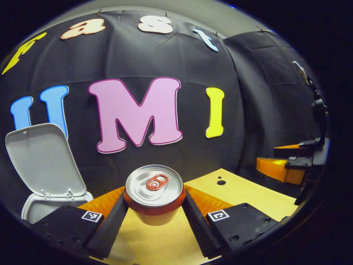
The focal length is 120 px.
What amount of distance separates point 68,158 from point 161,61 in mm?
496

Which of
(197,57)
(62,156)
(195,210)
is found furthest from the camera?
(197,57)

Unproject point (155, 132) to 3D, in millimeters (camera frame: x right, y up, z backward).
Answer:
(-84, 1, -465)

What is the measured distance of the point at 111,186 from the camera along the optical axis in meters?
0.43

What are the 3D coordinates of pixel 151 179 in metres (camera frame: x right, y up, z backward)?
(-0.024, -0.053, -0.106)

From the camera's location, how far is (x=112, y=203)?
80 millimetres

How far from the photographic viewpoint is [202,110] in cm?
54.9

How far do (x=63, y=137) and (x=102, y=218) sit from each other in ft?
0.60

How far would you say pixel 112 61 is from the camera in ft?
1.04

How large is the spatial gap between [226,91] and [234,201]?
65.8 cm

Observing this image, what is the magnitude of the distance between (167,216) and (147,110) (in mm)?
398

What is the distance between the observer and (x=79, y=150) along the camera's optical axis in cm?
33.0

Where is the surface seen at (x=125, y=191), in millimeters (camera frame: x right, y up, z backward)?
(-52, -73, -103)

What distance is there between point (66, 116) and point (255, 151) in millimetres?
1071

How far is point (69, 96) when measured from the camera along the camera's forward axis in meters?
0.27

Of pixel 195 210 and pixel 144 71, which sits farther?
pixel 144 71

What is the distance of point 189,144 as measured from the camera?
56.4 centimetres

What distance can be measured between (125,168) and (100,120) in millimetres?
253

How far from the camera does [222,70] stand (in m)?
0.57

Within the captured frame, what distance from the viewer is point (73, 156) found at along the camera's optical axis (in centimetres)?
31.8

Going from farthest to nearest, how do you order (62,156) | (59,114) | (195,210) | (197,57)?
(197,57)
(59,114)
(62,156)
(195,210)

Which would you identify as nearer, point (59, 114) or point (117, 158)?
point (59, 114)

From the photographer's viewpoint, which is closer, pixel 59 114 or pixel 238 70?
pixel 59 114
